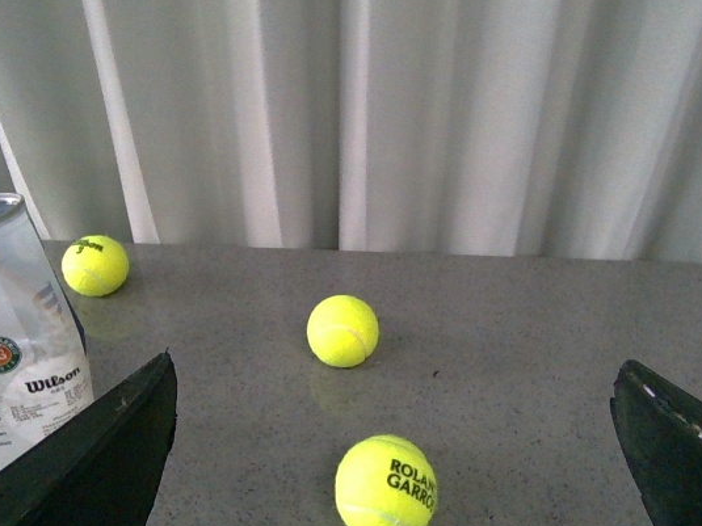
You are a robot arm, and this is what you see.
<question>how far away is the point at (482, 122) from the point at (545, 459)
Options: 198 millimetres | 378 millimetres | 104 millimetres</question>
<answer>378 millimetres</answer>
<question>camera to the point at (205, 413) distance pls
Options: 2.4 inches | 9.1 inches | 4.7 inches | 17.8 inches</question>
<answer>17.8 inches</answer>
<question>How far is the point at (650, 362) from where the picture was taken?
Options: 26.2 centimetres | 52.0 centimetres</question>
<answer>52.0 centimetres</answer>
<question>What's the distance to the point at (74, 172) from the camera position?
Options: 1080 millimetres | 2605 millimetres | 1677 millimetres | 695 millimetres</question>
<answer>695 millimetres</answer>
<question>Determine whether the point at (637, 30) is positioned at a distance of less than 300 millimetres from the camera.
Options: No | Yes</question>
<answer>No</answer>
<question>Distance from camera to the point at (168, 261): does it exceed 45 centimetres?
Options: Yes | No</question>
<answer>Yes</answer>
